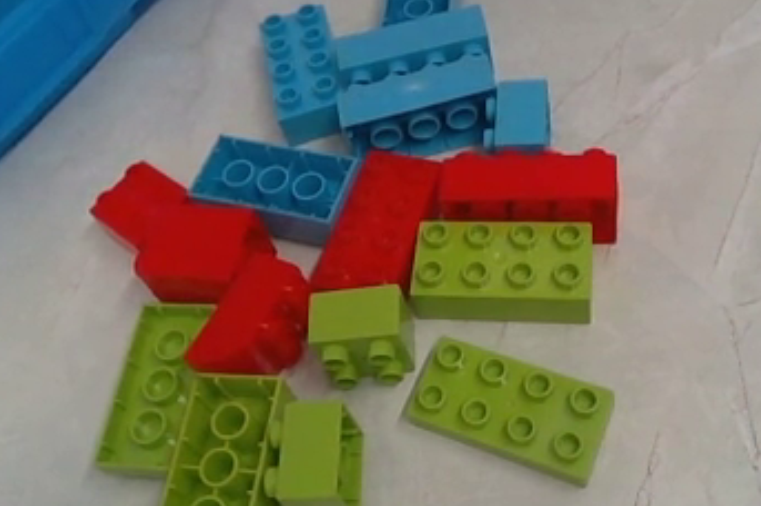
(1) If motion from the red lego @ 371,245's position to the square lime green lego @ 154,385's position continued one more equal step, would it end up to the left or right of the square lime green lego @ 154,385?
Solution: left
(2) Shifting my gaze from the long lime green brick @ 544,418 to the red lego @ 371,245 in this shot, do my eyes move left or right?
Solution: left
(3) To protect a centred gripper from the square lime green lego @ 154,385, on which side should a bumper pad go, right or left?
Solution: left
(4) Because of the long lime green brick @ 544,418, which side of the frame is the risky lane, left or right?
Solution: right
